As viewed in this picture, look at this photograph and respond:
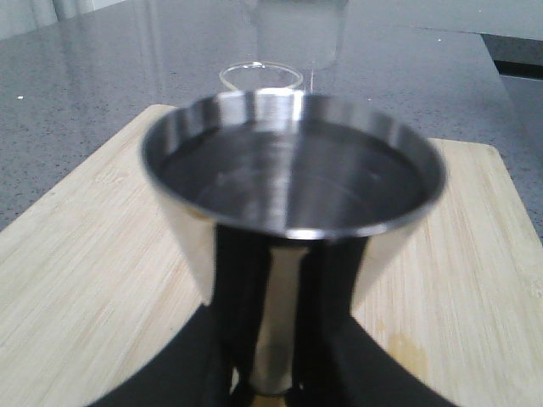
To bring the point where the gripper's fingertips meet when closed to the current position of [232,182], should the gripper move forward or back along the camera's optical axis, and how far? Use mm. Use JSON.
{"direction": "back", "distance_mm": 17}

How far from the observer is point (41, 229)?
0.22 metres

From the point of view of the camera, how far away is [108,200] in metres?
0.24

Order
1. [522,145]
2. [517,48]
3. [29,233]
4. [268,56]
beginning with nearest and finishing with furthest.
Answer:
[29,233] < [522,145] < [268,56] < [517,48]

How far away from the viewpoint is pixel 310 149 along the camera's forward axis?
0.340 feet

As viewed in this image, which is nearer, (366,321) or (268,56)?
(366,321)

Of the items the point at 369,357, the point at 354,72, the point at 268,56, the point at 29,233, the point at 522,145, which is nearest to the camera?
the point at 369,357

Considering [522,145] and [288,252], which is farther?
[522,145]

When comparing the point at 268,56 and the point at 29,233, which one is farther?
the point at 268,56

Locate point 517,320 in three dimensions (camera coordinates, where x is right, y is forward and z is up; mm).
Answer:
(106, 181, -58)

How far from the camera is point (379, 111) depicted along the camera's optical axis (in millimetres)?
100

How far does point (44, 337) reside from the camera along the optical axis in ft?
0.55

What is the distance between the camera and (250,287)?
6.0 centimetres

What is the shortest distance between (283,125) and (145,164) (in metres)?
0.04

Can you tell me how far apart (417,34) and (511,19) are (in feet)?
0.78

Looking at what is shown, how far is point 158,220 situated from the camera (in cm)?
23.1

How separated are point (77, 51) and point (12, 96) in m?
0.15

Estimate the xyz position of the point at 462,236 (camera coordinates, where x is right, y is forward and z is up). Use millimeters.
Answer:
(102, 226, -27)

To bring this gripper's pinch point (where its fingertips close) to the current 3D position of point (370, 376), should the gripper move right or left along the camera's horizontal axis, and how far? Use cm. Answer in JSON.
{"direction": "right", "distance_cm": 1.6}

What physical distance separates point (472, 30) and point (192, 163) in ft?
2.43

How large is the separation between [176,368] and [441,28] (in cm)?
75.6

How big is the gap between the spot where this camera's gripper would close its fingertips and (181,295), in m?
0.08

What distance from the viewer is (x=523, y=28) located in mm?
719

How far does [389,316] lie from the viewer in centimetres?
18.1

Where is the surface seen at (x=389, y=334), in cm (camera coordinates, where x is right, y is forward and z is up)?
(4.9, 17.3, -6.1)

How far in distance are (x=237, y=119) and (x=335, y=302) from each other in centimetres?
5.0

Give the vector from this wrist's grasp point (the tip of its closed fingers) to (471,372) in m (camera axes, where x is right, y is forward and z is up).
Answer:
(0.076, 0.044, -0.038)
